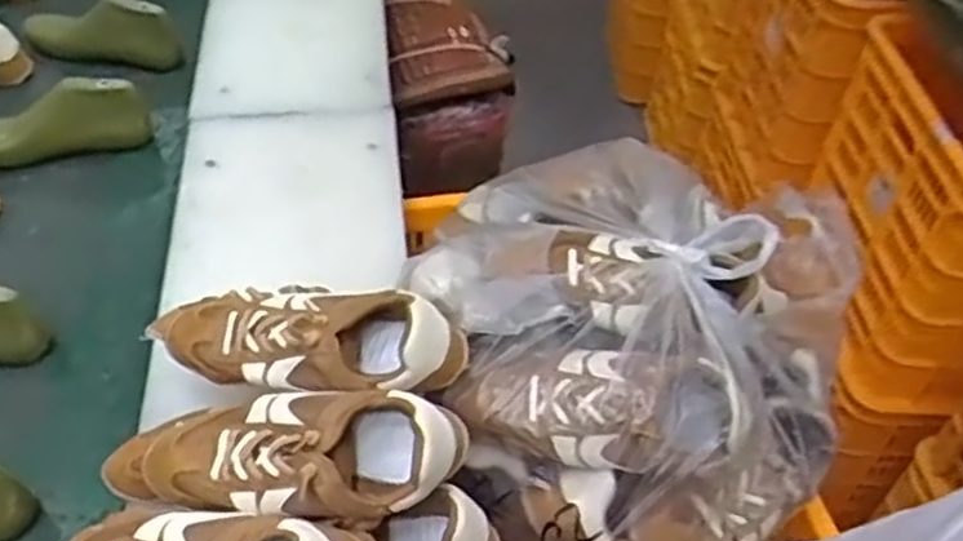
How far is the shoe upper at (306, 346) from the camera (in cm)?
70.0
